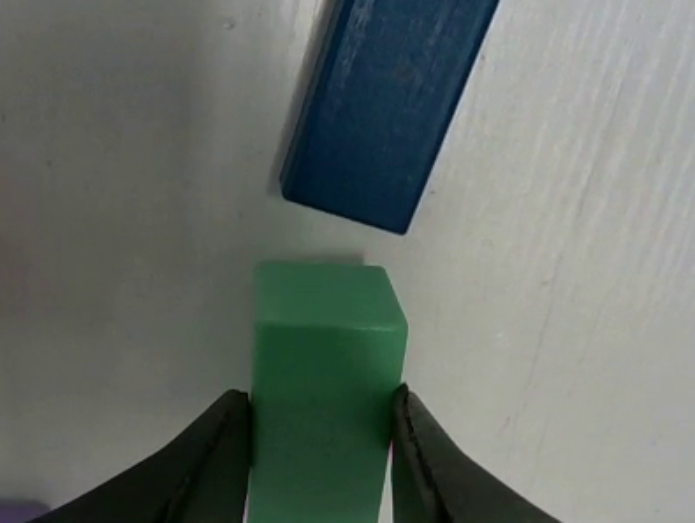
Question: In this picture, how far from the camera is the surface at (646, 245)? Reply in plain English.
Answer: The surface at (646, 245) is at a depth of 18.1 cm.

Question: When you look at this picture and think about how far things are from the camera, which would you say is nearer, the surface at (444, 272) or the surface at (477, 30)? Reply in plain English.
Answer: Looking at the surface at (444, 272) and the surface at (477, 30), the camera sits closer to the surface at (477, 30).

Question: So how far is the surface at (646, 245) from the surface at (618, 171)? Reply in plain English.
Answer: As the crow flies, the surface at (646, 245) to the surface at (618, 171) is 2.3 cm.

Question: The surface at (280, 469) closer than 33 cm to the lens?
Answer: yep

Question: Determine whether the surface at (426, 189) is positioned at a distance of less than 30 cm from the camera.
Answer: yep

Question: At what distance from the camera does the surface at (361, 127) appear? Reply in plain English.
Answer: The surface at (361, 127) lies at roughly 14.6 cm from the camera.

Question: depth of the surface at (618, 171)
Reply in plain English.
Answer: From the viewpoint of this photo, the surface at (618, 171) is 17.3 cm away.

